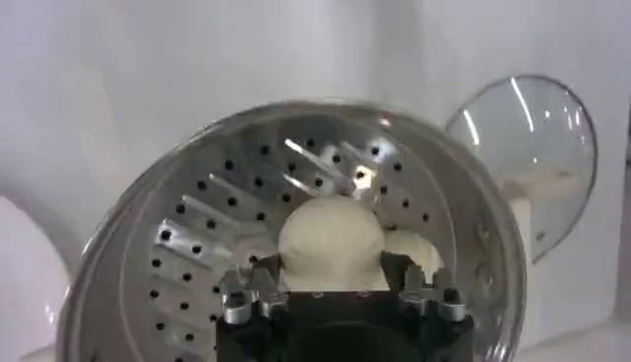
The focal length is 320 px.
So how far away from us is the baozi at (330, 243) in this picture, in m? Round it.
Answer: 0.19 meters
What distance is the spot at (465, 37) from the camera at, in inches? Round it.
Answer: 17 inches
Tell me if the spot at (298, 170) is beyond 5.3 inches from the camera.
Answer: yes
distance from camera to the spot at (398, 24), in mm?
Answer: 400 millimeters
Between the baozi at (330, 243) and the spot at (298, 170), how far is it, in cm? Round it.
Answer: 8 centimeters
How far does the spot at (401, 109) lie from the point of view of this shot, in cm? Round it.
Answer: 42 centimeters
